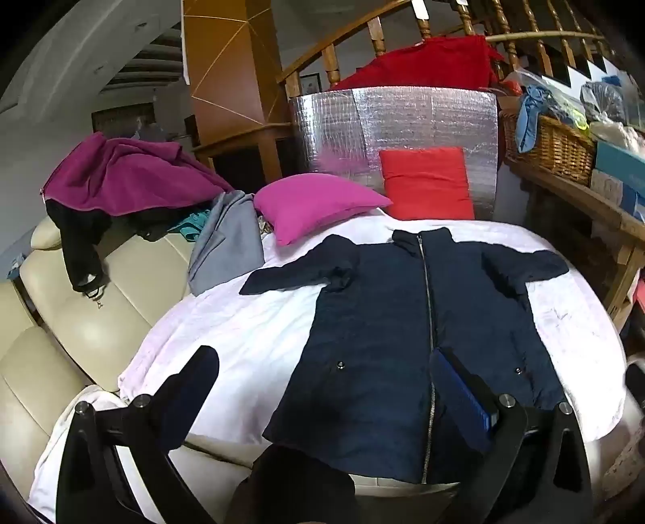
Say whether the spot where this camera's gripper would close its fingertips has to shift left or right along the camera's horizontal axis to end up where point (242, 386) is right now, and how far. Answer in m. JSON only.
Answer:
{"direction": "left", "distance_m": 0.143}

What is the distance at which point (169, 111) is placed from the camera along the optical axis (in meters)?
2.941

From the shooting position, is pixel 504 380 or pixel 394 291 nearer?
pixel 504 380

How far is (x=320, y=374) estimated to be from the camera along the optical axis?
38.5 centimetres

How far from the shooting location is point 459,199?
0.860m

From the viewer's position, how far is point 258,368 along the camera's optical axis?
423 mm

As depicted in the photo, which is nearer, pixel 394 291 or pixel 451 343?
pixel 451 343

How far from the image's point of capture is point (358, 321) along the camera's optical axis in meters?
0.473

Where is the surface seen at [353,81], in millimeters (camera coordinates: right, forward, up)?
(135, 874, 876)

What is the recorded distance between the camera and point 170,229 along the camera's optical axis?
0.651 m

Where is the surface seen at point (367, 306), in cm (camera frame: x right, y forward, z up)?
(8.9, 50.2, -6.7)

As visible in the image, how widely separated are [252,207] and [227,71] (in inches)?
27.36

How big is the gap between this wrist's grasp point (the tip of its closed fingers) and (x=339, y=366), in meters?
0.269

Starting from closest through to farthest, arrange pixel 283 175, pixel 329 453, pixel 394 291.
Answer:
pixel 329 453, pixel 394 291, pixel 283 175

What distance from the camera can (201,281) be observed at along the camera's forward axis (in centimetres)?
64.7

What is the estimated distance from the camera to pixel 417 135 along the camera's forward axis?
0.940m

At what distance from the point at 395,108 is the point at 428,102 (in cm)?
15.9

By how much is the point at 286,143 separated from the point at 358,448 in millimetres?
1164

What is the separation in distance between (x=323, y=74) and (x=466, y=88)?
265.8cm

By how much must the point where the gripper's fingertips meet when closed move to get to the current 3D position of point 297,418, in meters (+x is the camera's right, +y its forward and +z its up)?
(-0.036, 0.167, -0.164)

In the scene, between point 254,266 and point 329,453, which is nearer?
point 329,453

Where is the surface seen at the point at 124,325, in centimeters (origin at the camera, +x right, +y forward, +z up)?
(-48.2, 44.7, -12.5)

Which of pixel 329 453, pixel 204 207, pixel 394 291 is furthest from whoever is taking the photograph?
pixel 204 207

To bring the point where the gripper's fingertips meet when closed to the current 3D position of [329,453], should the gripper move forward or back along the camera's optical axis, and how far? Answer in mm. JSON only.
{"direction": "forward", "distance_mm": 109}

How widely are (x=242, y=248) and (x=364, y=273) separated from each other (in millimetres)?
376

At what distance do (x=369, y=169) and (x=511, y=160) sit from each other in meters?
0.663

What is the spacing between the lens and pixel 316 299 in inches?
21.82
